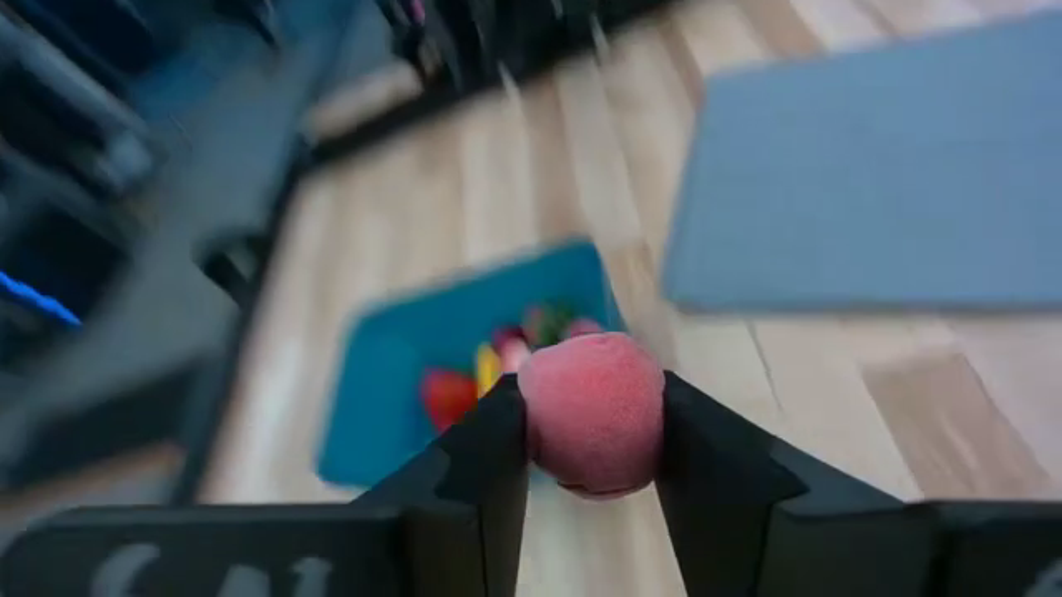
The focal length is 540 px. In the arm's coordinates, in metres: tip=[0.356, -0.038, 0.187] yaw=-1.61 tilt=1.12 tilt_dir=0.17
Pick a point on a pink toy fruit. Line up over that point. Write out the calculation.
Pink toy fruit: pixel (593, 413)
Going straight down, the gripper lands at: (586, 397)
Error right in the image ≈ 0.006 m
Error up in the image ≈ -0.013 m
Image right, in the arm's axes = (cos(yaw), sin(yaw)) = (cos(-1.61), sin(-1.61)) = (-0.039, -0.999)
Image up, in the arm's axes = (-sin(yaw), cos(yaw)) = (0.999, -0.039)
Move = error right × image right + error up × image up = 0.006 × (-0.039, -0.999) + (-0.013) × (0.999, -0.039) = (-0.013, -0.005) m
Goal = tip + move = (0.356, -0.038) + (-0.013, -0.005) = (0.343, -0.043) m
Length of the move = √((-0.013)² + (-0.005)²) = 0.014 m
Lined up to begin with (within 0.02 m)? 0.014 < 0.02, so yes
